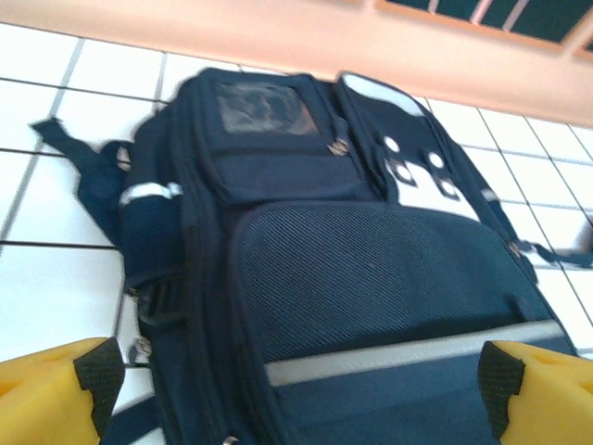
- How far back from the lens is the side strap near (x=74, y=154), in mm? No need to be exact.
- 347 mm
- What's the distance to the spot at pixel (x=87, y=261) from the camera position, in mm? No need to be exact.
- 308 mm
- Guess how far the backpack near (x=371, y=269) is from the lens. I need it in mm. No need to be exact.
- 223 mm
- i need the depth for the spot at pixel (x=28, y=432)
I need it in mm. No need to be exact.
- 64 mm
